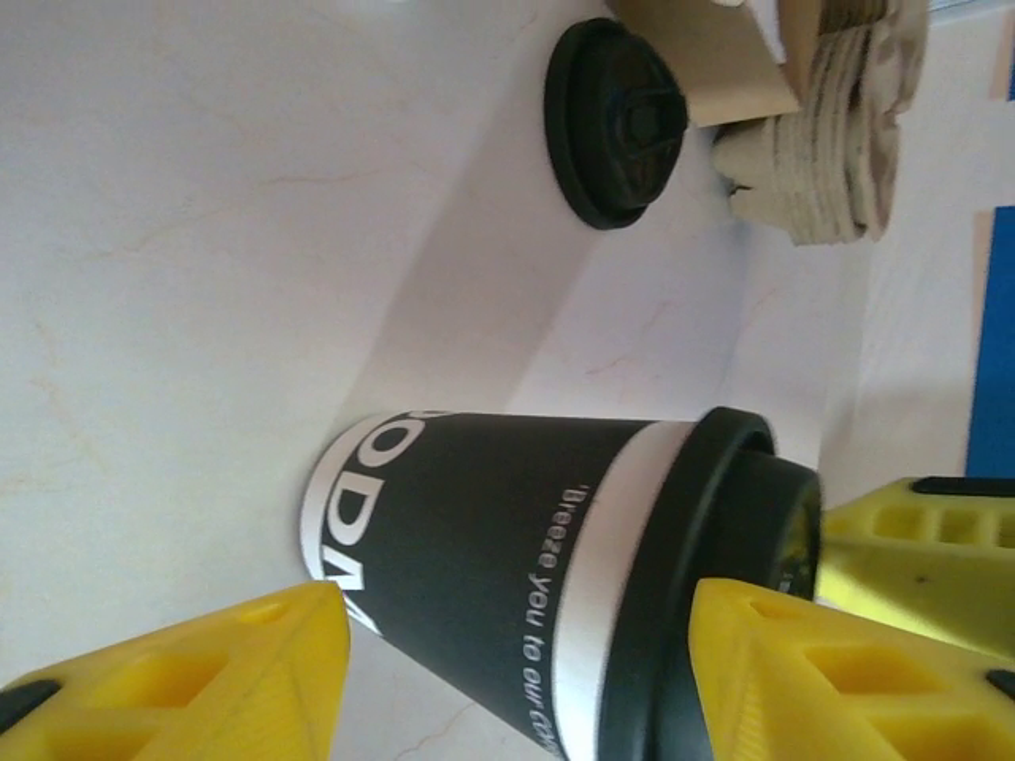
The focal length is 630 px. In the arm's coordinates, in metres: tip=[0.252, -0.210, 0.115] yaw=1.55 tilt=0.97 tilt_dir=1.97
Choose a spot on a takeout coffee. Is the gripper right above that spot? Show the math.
Takeout coffee: pixel (460, 523)
Spot straight below the gripper: (197, 497)
Error right in the picture ~ 0.024 m
Error up in the picture ~ 0.000 m
Picture right, in the arm's axes = (cos(yaw), sin(yaw)) = (cos(1.55), sin(1.55)) = (0.021, 1.000)
Picture up, in the arm's axes = (-sin(yaw), cos(yaw)) = (-1.000, 0.021)
Move = error right * picture right + error up * picture up = 0.024 * (0.021, 1.000) + 0.000 * (-1.000, 0.021) = (0.001, 0.024) m
Goal = tip + move = (0.252, -0.210) + (0.001, 0.024) = (0.253, -0.186) m
Length of the move = sqrt(0.001**2 + 0.024**2) = 0.024 m
Lined up (within 0.02 m)? 0.024 >= 0.02, so no
